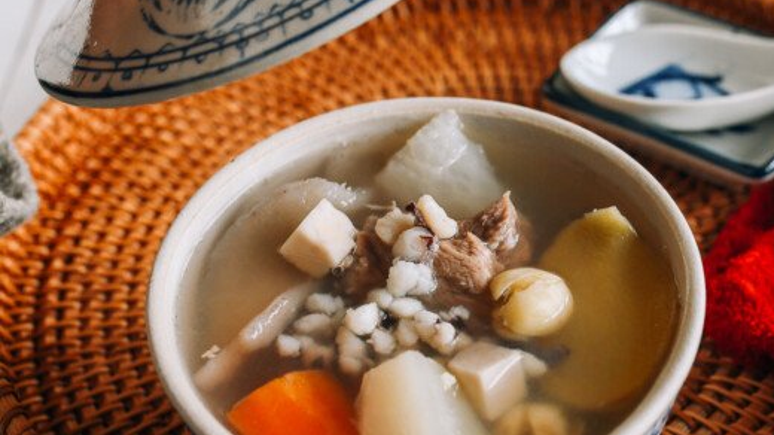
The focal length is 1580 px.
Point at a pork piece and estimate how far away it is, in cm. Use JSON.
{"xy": [480, 258], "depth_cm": 40.7}
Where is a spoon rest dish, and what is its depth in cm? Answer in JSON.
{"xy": [697, 148], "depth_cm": 49.3}
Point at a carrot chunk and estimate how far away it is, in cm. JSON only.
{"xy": [301, 423], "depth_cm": 37.2}
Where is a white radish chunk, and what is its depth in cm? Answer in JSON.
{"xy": [421, 431], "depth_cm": 36.5}
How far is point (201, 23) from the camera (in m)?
0.37
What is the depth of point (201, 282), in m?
0.41
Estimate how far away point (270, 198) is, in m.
0.43
